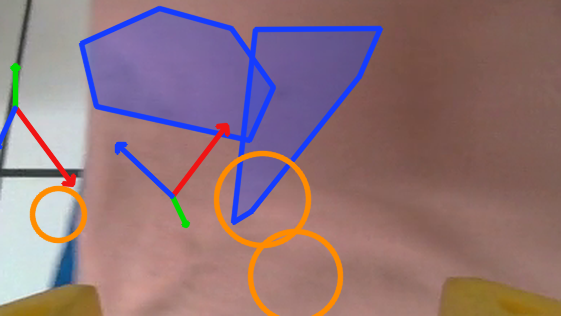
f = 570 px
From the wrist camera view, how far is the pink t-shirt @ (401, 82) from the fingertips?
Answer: approximately 5.9 inches
